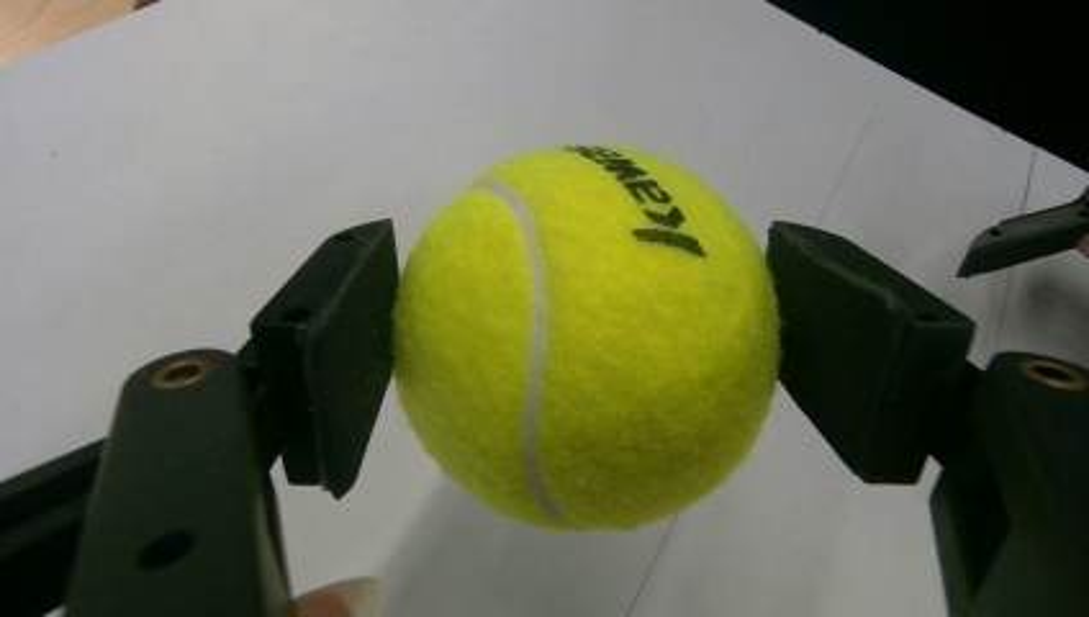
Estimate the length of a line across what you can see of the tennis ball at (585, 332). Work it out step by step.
Physical size ≈ 5.2 cm
Opposite edges: (585, 147), (585, 528)
Size in the image = 528 - 147 = 381 px
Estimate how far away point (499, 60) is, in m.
0.28
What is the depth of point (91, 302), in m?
0.18
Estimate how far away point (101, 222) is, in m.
0.19
